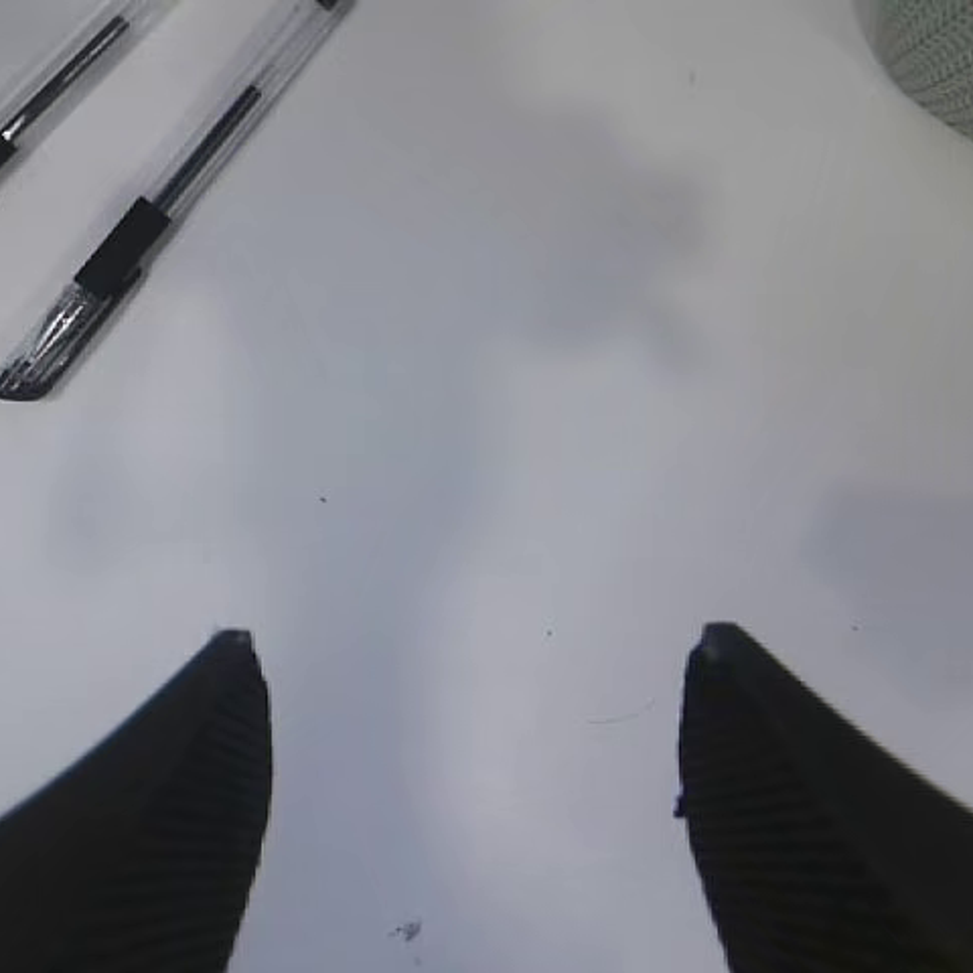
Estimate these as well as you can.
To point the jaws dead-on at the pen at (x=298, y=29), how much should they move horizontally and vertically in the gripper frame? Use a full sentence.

In gripper coordinates, pointing the fingers straight at the pen at (x=298, y=29) calls for a shift of 1.7 inches to the left and 2.5 inches up.

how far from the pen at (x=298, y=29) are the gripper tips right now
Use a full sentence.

The pen at (x=298, y=29) lies roughly 8.8 inches from the fingertips.

